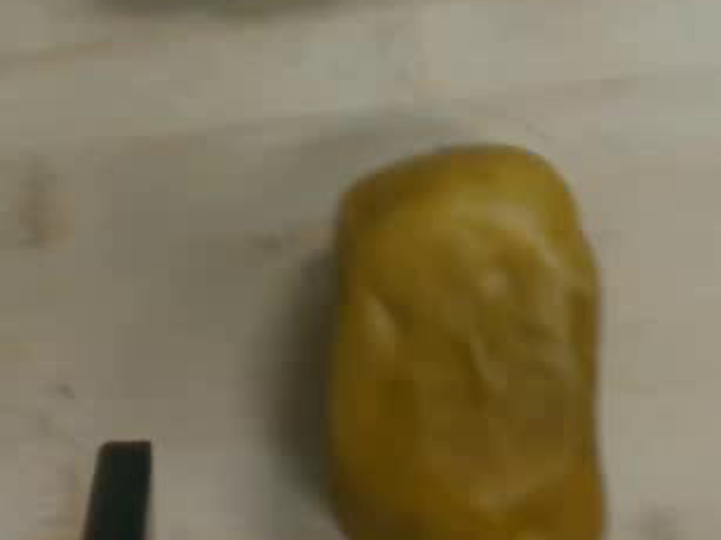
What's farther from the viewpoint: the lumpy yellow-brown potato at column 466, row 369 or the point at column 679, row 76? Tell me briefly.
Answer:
Probably the point at column 679, row 76.
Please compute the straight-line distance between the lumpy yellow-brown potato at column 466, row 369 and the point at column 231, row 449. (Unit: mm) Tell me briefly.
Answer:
67 mm or so.
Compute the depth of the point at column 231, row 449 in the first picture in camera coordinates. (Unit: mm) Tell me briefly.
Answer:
Close to 315 mm.
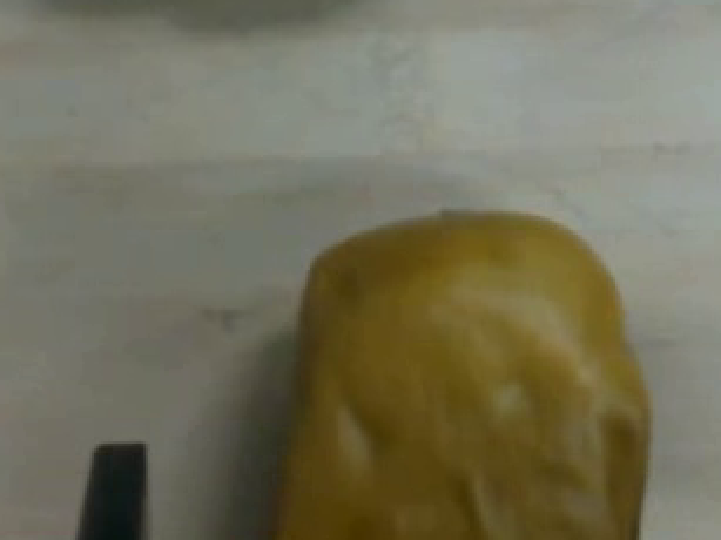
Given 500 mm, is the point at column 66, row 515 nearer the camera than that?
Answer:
Yep
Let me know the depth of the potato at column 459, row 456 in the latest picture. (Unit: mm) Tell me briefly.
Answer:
Maybe 202 mm.
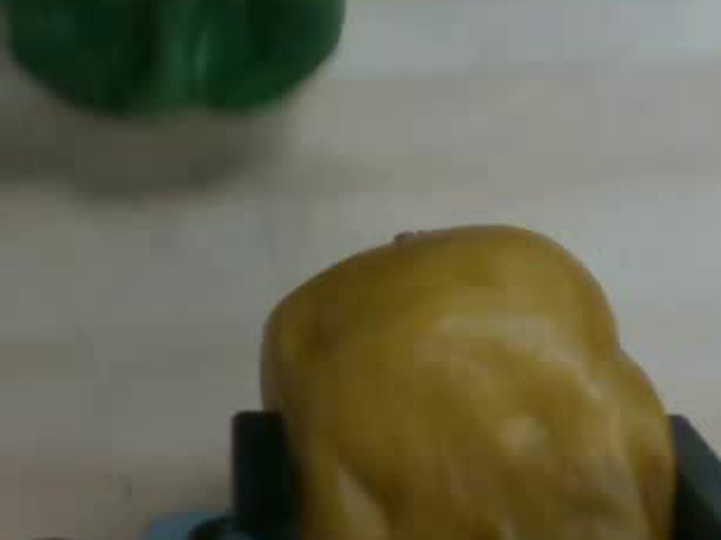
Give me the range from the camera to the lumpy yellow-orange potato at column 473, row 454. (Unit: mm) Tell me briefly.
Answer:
The depth is 154 mm.
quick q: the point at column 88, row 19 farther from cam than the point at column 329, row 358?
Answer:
Yep
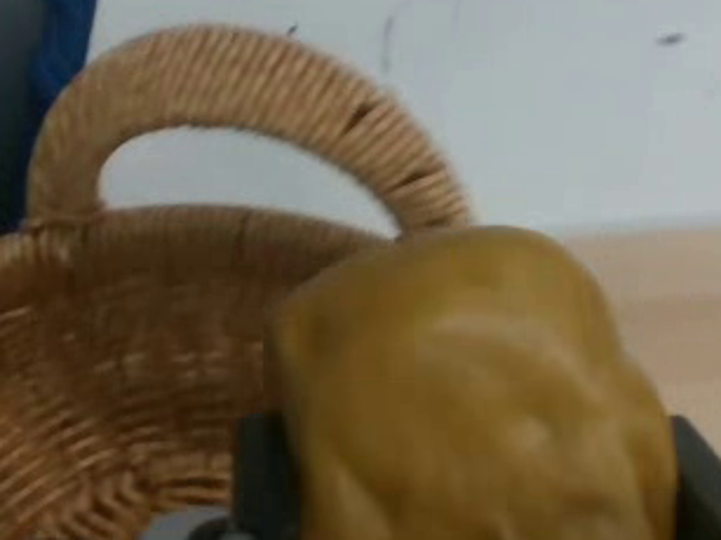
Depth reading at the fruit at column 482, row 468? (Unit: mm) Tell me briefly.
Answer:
154 mm from the camera.
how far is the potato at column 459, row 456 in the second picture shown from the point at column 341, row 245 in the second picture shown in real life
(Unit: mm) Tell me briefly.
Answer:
Around 43 mm.
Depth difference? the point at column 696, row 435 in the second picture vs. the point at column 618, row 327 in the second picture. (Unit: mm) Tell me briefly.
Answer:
Approximately 39 mm.
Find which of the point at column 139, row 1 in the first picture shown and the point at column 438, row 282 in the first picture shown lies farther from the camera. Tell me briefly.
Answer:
The more distant is the point at column 139, row 1 in the first picture shown.
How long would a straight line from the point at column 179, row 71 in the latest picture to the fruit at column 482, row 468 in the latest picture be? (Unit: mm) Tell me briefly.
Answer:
About 159 mm apart.
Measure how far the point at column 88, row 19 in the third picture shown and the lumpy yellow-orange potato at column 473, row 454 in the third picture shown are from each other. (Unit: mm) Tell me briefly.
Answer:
It's about 139 mm.
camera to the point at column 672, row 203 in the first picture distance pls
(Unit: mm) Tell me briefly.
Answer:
About 330 mm from the camera.
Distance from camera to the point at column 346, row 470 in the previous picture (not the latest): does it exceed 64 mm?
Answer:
Yep
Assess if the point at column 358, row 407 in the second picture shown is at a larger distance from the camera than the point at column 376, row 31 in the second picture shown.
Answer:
Nope
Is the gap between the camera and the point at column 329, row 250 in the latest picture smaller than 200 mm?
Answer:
Nope
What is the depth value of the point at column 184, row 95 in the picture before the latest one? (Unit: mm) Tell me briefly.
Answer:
275 mm or so.
